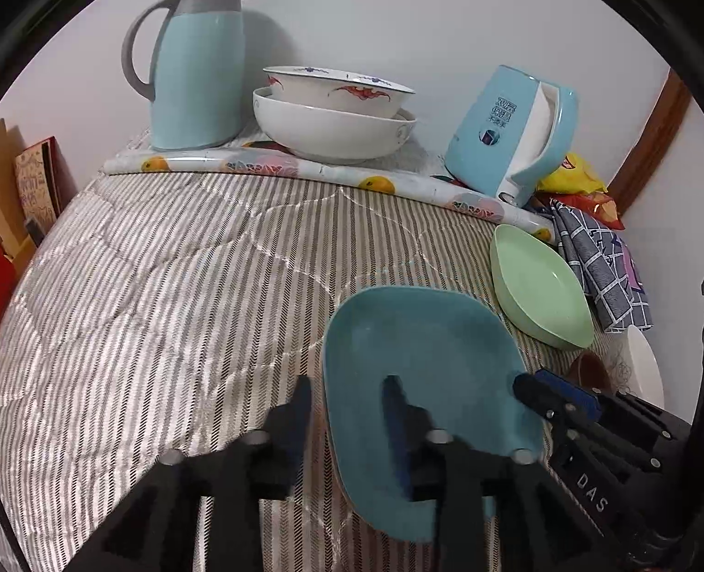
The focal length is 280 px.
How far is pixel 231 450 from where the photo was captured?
6.6 cm

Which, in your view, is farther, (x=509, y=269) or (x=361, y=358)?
(x=509, y=269)

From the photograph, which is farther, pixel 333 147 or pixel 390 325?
pixel 333 147

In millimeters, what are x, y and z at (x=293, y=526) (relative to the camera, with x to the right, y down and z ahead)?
(-30, 123, 105)

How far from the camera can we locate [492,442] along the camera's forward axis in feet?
0.482

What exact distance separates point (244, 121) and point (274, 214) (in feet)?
0.698

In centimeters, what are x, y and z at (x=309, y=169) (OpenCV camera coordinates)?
(-4.2, -11.8, 26.7)

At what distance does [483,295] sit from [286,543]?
0.245 m

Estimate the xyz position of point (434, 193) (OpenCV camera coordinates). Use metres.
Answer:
(0.091, -0.104, 0.293)

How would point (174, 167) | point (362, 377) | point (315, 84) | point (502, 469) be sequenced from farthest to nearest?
point (174, 167) > point (315, 84) > point (362, 377) > point (502, 469)

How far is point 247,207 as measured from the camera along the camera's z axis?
23.9cm

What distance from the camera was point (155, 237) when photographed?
19.6 centimetres

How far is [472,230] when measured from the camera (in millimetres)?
303

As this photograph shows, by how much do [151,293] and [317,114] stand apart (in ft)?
0.662

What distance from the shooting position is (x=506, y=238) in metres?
0.284

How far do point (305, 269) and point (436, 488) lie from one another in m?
0.174

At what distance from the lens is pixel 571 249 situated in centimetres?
29.7

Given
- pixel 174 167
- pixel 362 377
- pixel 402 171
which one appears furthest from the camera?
pixel 402 171

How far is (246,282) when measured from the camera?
19.1 cm

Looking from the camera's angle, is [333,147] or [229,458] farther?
[333,147]

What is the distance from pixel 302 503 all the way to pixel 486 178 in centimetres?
39.6

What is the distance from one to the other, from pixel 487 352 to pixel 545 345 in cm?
10.3

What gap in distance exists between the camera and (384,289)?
16.4 cm
